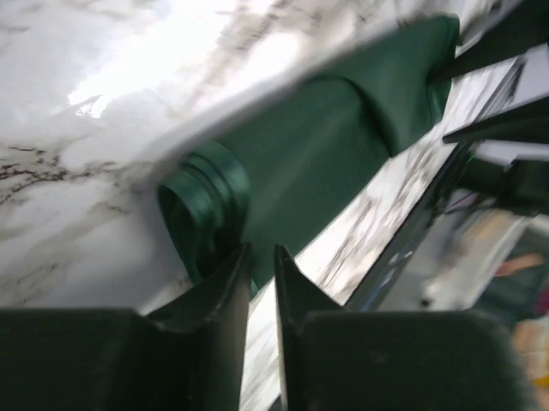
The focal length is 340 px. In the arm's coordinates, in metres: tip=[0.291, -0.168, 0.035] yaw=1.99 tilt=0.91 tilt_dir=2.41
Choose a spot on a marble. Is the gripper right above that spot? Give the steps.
Marble: pixel (111, 85)
Going straight down, the gripper lands at: (261, 251)
Gap right in the picture ≈ -0.041 m
Gap up in the picture ≈ 0.075 m
Picture right, in the arm's axes = (cos(yaw), sin(yaw)) = (cos(1.99), sin(1.99)) = (-0.407, 0.913)
Picture up, in the arm's axes = (-sin(yaw), cos(yaw)) = (-0.913, -0.407)
Move = gap right × picture right + gap up × picture up = -0.041 × (-0.407, 0.913) + 0.075 × (-0.913, -0.407) = (-0.052, -0.068) m
Target = tip + move = (0.291, -0.168) + (-0.052, -0.068) = (0.239, -0.236) m
Distance to move = √((-0.052)² + (-0.068)²) = 0.086 m
Lined up (within 0.02 m)? 0.086 ≥ 0.02, so no
